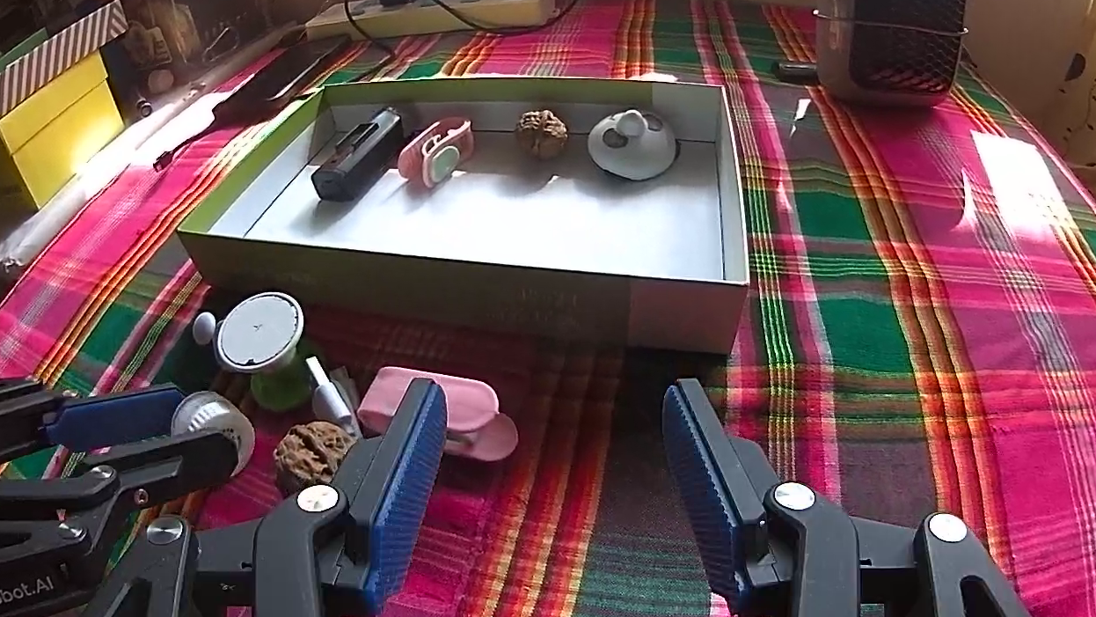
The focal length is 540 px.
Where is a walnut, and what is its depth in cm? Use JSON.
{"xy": [541, 133], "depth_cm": 26.7}
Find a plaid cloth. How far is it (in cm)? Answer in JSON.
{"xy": [951, 335], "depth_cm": 17.7}
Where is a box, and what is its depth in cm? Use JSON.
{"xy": [560, 248], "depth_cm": 23.3}
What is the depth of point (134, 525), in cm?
13.8
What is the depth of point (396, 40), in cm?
48.0
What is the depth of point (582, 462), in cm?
16.0
